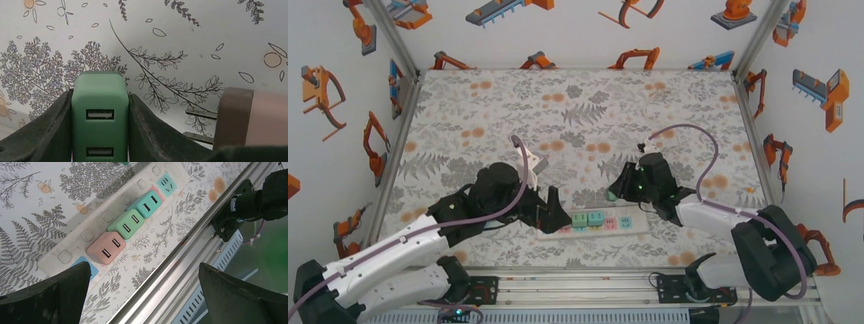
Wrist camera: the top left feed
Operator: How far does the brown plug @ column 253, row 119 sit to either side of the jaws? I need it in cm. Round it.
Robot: right by 6 cm
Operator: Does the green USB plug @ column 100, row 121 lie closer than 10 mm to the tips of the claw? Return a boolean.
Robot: false
